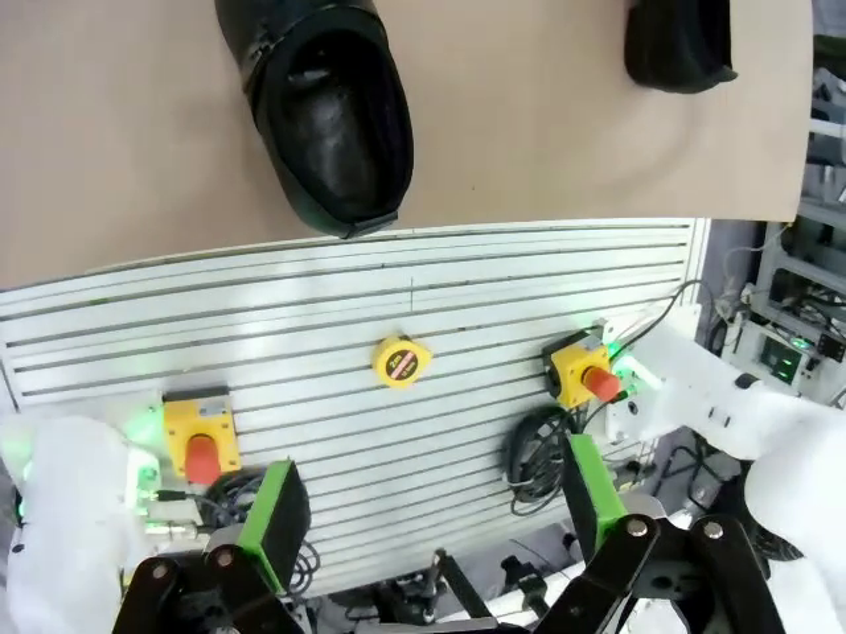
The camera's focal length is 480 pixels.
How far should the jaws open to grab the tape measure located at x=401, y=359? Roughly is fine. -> roughly 6 cm
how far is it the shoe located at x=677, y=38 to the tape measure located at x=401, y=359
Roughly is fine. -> roughly 44 cm
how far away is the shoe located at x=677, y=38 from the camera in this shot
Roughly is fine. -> roughly 32 cm
